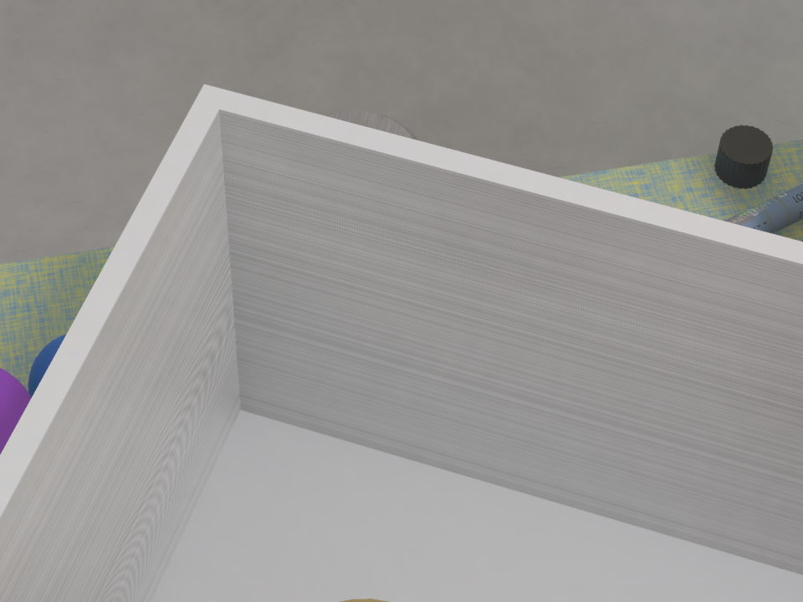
the cap at <743, 156> distance from viewpoint - 1059 mm.
camera-to-surface at <284, 312> distance - 894 mm.
the surface at <493, 60> distance from lens - 2111 mm.
the surface at <767, 573> z-depth - 922 mm.
